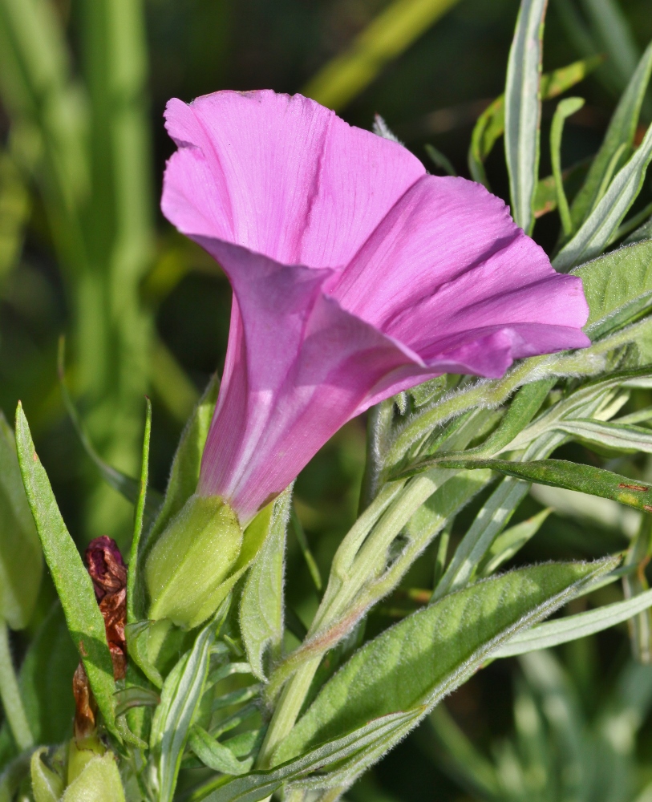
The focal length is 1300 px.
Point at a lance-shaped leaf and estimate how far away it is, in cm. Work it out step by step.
Position in the image: (435, 650)
Edges: (273, 755), (610, 558)
Size in the image = √((610 - 273)² + (755 - 558)²) = 390 px
Physical size ≈ 4.3 cm
Distance = focal length × physical size / size in the image = 1300 × 4.3 / 390 = 14.3 cm
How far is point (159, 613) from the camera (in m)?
0.14
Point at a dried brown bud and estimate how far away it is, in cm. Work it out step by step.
Position in the image: (110, 596)
Edges: (102, 536), (123, 678)
Size in the image = √((123 - 102)² + (678 - 536)²) = 144 px
Physical size ≈ 1.6 cm
Distance = focal length × physical size / size in the image = 1300 × 1.6 / 144 = 14.4 cm
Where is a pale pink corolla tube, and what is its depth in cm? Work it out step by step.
Position in the image: (344, 277)
Edges: (164, 177), (504, 370)
Size in the image = √((504 - 164)² + (370 - 177)²) = 391 px
Physical size ≈ 4.3 cm
Distance = focal length × physical size / size in the image = 1300 × 4.3 / 391 = 14.3 cm
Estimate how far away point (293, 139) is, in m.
0.15
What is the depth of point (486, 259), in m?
0.15
